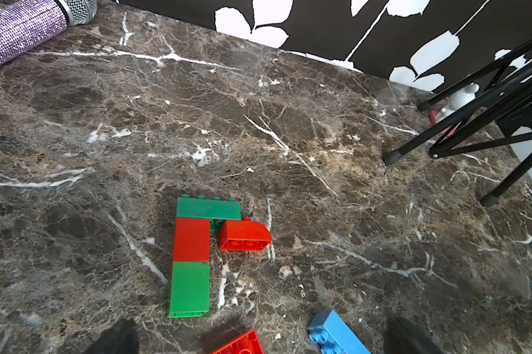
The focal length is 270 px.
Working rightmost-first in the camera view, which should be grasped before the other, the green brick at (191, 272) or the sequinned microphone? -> the green brick
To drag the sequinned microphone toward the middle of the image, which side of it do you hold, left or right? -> right
